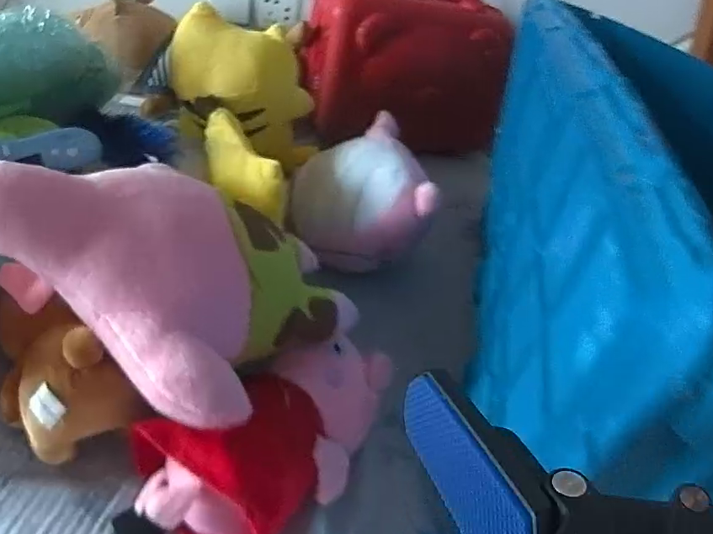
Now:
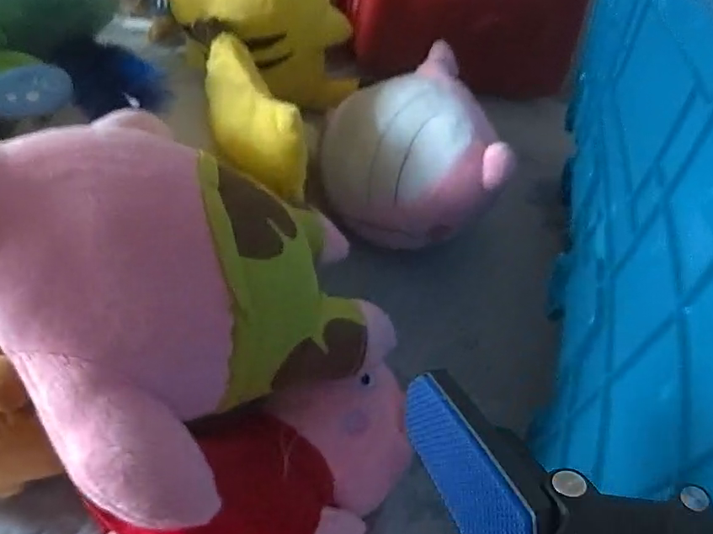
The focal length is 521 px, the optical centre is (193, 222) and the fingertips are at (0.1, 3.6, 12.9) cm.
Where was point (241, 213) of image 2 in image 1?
[251, 222]
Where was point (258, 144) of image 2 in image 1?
[250, 189]
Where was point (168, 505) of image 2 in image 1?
[220, 404]
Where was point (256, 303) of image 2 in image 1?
[264, 279]
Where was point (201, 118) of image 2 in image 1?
[203, 172]
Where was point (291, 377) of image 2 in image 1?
[287, 338]
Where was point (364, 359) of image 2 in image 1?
[335, 329]
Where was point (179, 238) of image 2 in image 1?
[215, 235]
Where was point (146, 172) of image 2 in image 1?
[190, 193]
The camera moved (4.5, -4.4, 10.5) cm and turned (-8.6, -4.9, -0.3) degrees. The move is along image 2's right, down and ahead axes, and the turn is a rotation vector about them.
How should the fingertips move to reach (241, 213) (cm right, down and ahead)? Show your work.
Match in image 1: (251, 222)
Lens distortion: small
With the camera's turn undone = (251, 222) rotated by (8.6, 4.9, 0.3) degrees = (298, 143)
Shift in y = 143 - 213 = -70 px
Pixels from centre = 143 - 222 = -79 px
Depth = (focal length * move down - pixels from centre * move ahead) / shift = (521 * (-4.4) - (-79) * 10.5) / (-70) = (-2292.4 - (-829.5)) / (-70) = -1462.9 / (-70) = 20.9 cm
Right of the camera = (x - centre x) * depth / focal length = (241 - 193) * 20.9 / 521 = 1.9 cm
Down from the camera = (y - centre y) * depth / focal length = (213 - 222) * 20.9 / 521 = -0.4 cm
From the fingertips = (right, down, depth) - fingertips = (1.9, -0.4, 20.9) - (0.1, 3.6, 12.9) = (1.8, -4.0, 8.0) cm
Between the fingers? no
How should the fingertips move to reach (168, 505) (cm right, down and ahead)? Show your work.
Match in image 1: (220, 404)
Lens distortion: too large to triangulate
Estimated depth: about 16.5 cm
Right of the camera: about -0.9 cm
Down from the camera: about 10.1 cm
From the fingertips = (right, down, depth) - fingertips = (-0.9, 10.1, 16.5) - (0.1, 3.6, 12.9) = (-1.0, 6.5, 3.6) cm
Between the fingers? no
